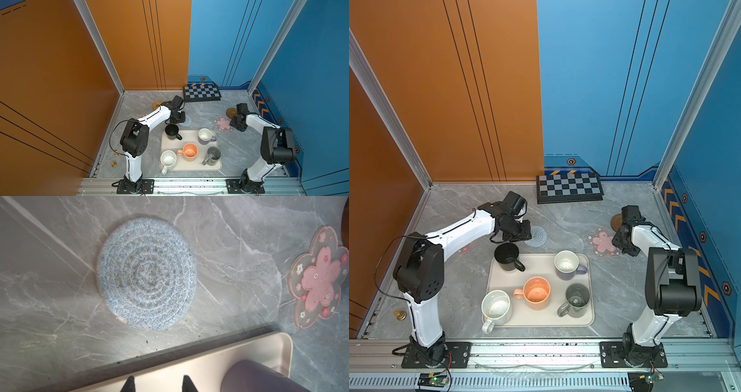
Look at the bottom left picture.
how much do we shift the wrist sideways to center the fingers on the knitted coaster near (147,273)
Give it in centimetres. I'd say 1.0 cm to the left.
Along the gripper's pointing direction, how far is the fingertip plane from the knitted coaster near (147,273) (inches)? Around 3.4 in to go.
